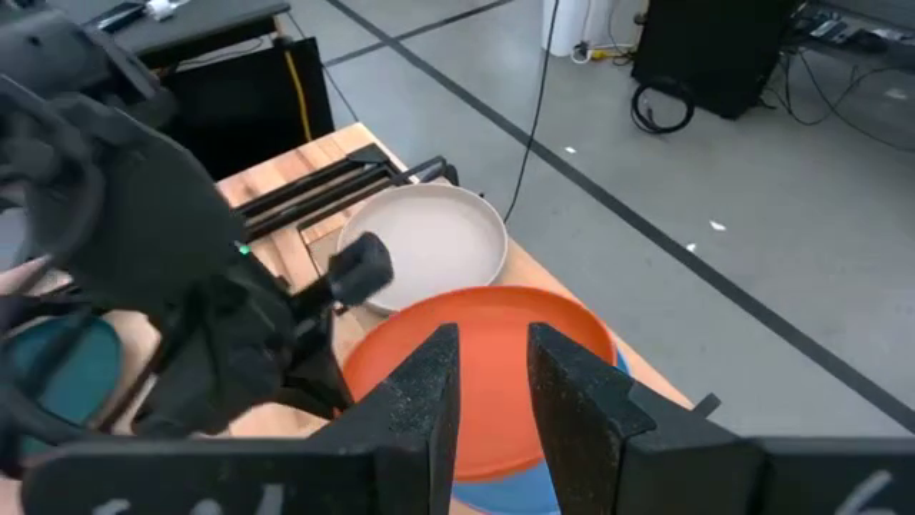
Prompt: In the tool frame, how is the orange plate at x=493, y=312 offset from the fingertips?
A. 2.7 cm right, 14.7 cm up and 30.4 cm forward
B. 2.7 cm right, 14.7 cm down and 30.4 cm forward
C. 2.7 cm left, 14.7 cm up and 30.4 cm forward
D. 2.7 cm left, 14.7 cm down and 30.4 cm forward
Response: B.

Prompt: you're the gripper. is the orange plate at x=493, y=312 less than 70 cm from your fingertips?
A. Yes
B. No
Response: A.

